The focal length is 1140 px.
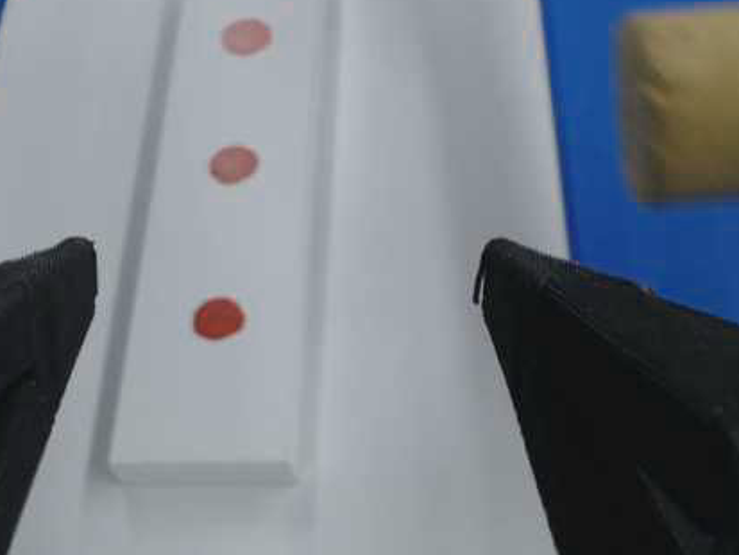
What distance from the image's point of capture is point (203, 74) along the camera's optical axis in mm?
425

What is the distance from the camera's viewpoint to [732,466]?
9.2 cm

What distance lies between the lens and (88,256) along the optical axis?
0.527 feet

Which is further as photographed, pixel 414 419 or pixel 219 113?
pixel 219 113

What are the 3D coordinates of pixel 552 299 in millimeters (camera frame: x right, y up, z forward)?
(21, -3, 135)

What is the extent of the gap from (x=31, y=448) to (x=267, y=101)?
0.287 meters

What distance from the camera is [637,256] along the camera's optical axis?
38.9cm

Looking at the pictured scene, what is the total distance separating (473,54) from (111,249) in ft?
0.520

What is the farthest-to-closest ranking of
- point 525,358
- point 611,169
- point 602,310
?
point 611,169 > point 525,358 > point 602,310

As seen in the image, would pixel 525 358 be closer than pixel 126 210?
Yes

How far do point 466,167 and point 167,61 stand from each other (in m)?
0.136

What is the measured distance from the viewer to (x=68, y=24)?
0.481 m

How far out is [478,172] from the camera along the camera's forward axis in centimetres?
41.4

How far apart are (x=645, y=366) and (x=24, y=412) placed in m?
0.075

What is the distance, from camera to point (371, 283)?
39.3 centimetres

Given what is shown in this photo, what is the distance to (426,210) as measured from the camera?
0.407 m

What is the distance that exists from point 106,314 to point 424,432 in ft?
0.395

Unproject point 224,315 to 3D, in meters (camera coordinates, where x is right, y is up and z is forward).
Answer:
(-0.047, -0.013, 0.367)

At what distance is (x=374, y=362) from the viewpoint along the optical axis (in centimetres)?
37.6

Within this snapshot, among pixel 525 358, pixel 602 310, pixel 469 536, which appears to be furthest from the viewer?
pixel 469 536

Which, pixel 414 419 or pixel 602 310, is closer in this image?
pixel 602 310

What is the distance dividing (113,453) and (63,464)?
30mm

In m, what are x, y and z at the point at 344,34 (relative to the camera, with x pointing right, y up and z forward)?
(-0.010, 0.098, 0.458)
